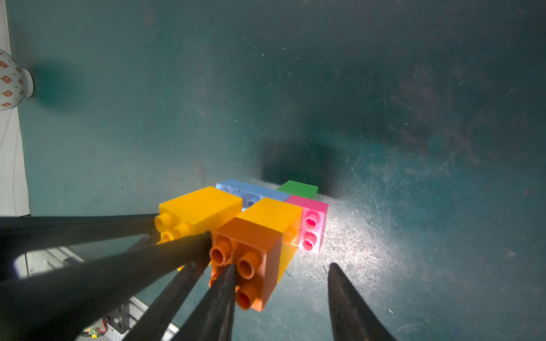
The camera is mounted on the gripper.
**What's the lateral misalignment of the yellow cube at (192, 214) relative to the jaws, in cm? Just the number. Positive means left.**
+4.5

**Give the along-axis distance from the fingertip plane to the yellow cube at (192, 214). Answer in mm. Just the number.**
17

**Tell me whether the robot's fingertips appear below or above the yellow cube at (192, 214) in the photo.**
below

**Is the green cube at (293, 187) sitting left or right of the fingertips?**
right

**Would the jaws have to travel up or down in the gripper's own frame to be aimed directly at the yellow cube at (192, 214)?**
up

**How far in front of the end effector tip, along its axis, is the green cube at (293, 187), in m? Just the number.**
0.083

